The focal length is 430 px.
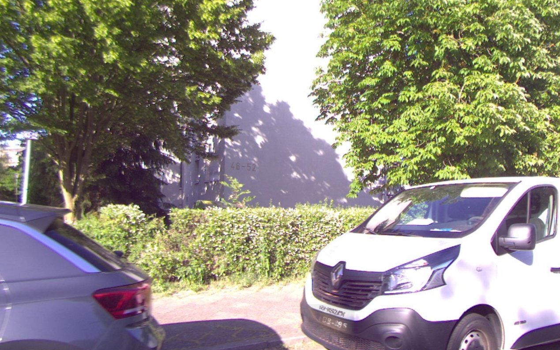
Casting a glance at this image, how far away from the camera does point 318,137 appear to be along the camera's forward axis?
68.3 ft

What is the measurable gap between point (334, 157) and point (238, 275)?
45.9 ft

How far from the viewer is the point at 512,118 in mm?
8901

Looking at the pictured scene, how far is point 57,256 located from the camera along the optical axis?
233 cm

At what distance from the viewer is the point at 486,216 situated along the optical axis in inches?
149

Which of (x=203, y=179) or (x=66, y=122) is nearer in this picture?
(x=66, y=122)

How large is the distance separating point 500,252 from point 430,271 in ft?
2.59

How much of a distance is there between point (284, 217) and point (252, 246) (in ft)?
2.63

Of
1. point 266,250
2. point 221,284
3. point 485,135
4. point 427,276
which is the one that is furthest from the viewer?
point 485,135

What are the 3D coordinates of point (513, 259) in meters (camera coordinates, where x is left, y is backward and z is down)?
(-2.18, -3.87, 0.75)

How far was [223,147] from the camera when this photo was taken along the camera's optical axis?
60.7 ft

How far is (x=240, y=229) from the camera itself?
7.92 metres

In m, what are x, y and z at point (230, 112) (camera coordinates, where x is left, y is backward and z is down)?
(2.07, -18.72, -2.51)

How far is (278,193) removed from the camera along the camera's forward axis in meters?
19.6

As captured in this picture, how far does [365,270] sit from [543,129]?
9.69 metres

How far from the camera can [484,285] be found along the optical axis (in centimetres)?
362

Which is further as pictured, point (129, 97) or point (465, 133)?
point (129, 97)

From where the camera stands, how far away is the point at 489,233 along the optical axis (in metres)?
3.76

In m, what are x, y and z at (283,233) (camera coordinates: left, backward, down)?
(-0.08, -8.33, 1.08)

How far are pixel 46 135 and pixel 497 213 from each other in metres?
10.6

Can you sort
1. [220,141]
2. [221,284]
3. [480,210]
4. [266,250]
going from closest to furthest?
1. [480,210]
2. [221,284]
3. [266,250]
4. [220,141]

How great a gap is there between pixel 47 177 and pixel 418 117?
1277 cm

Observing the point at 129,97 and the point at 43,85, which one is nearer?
the point at 43,85
